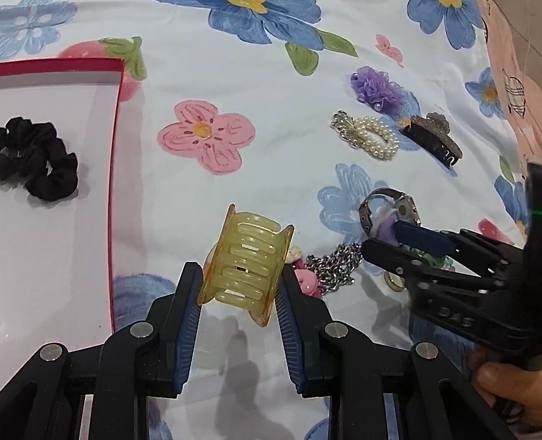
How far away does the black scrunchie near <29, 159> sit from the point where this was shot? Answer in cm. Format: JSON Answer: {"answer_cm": 15.6}
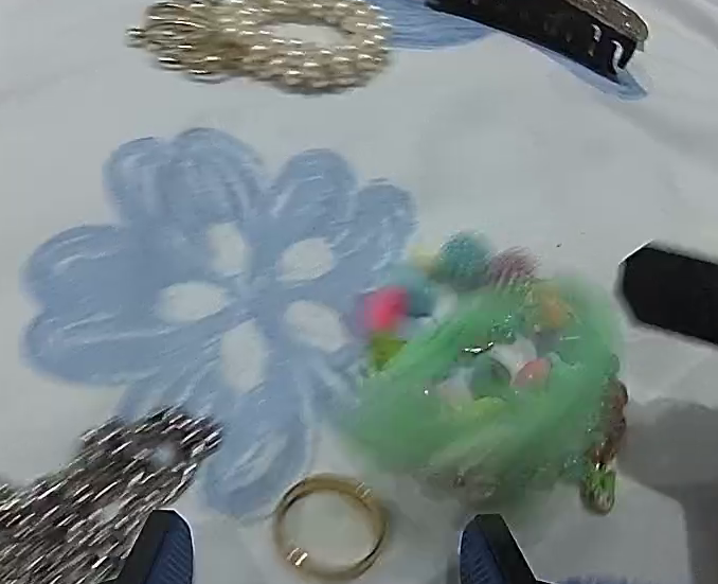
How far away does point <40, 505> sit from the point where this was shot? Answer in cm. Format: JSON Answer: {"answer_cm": 12.1}
